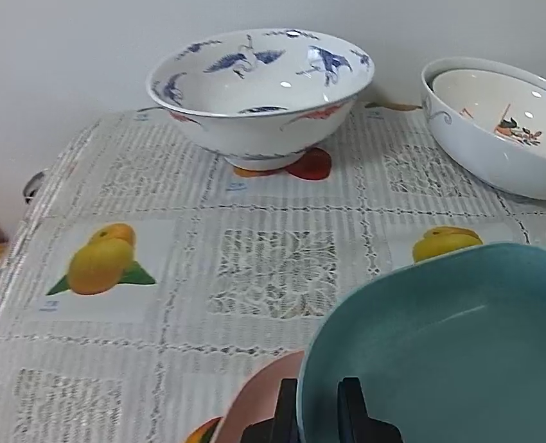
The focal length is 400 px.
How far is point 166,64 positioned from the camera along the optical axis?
32.0 cm

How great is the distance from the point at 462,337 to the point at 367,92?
33.3cm

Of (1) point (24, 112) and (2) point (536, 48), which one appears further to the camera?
(1) point (24, 112)

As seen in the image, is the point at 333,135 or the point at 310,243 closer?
the point at 310,243

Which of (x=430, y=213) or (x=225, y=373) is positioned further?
(x=430, y=213)

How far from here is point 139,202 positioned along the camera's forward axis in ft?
1.022

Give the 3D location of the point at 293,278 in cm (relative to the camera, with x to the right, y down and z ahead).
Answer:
(1.3, 3.6, 24.6)

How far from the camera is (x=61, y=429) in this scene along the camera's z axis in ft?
0.598

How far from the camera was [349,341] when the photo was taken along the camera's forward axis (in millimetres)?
132

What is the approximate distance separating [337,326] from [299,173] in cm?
20.8

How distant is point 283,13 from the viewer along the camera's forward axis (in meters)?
0.363

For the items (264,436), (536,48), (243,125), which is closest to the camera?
(264,436)

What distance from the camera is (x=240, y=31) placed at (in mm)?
376

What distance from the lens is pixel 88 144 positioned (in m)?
0.390

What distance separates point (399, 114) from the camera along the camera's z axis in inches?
15.50

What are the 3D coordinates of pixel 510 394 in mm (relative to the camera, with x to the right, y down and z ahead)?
(91, 64, 120)

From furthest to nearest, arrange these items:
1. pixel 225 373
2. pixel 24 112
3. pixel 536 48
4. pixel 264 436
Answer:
pixel 24 112 → pixel 536 48 → pixel 225 373 → pixel 264 436

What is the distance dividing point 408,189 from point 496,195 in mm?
81

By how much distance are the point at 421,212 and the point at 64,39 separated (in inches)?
16.34

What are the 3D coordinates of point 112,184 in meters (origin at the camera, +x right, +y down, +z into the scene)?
(-0.143, -0.037, 0.333)

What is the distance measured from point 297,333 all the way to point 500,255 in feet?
0.396

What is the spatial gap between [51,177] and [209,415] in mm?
296

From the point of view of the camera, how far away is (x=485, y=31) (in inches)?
13.76
